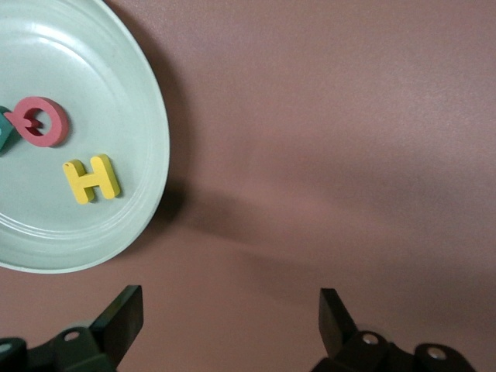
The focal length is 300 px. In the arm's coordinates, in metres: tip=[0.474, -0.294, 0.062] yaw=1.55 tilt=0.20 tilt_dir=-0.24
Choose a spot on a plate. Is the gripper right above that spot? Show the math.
Plate: at (70, 53)
Going straight down, the gripper lands at: (240, 245)
Offset right in the image ≈ -0.105 m
Offset up in the image ≈ 0.138 m
Image right, in the arm's axes = (cos(yaw), sin(yaw)) = (cos(1.55), sin(1.55)) = (0.021, 1.000)
Image up, in the arm's axes = (-sin(yaw), cos(yaw)) = (-1.000, 0.021)
Move = offset right × image right + offset up × image up = -0.105 × (0.021, 1.000) + 0.138 × (-1.000, 0.021) = (-0.140, -0.102) m
New position = tip + move = (0.474, -0.294) + (-0.140, -0.102) = (0.334, -0.396) m
Length of the move = √((-0.140)² + (-0.102)²) = 0.173 m
Lined up (within 0.02 m)? 0.173 ≥ 0.02, so no
